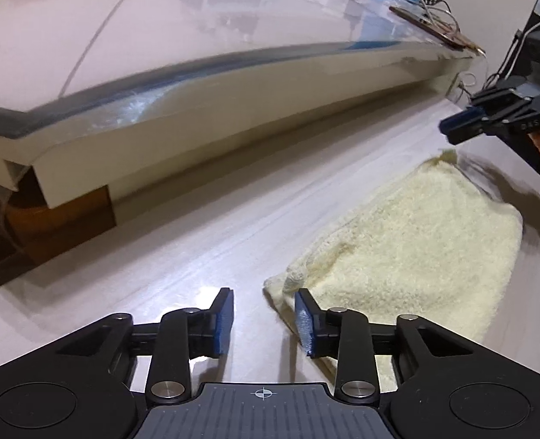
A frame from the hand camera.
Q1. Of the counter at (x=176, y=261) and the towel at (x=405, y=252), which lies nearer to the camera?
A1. the counter

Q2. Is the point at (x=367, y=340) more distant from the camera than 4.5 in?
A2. nope

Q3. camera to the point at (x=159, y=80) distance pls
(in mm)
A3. about 158 mm

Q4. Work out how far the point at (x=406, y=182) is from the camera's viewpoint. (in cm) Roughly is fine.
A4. about 28 cm

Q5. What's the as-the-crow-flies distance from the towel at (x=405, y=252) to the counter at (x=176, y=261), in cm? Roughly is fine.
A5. about 16 cm

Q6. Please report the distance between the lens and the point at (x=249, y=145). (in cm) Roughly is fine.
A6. about 28 cm

